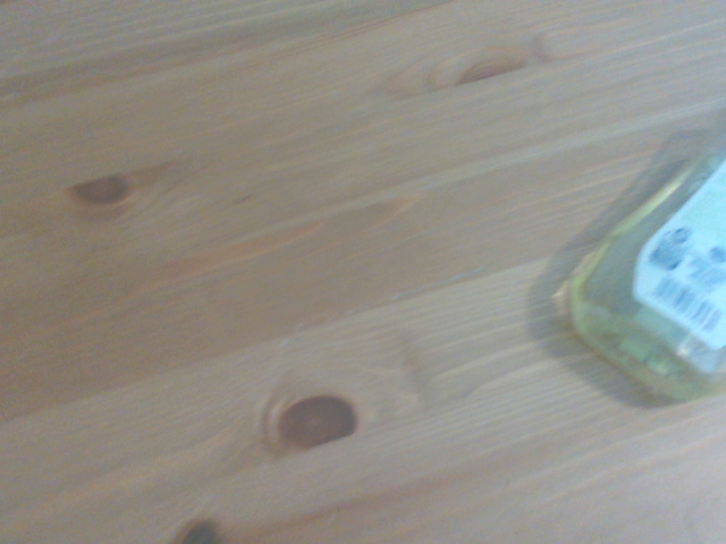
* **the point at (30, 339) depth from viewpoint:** 27.5 centimeters
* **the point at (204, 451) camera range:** 26.2 centimeters
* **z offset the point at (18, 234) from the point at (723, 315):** 3.9 centimeters
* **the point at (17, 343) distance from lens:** 27.4 centimeters
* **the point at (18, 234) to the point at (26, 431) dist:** 8.3 centimeters
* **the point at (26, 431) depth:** 26.4 centimeters
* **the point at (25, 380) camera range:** 27.0 centimeters
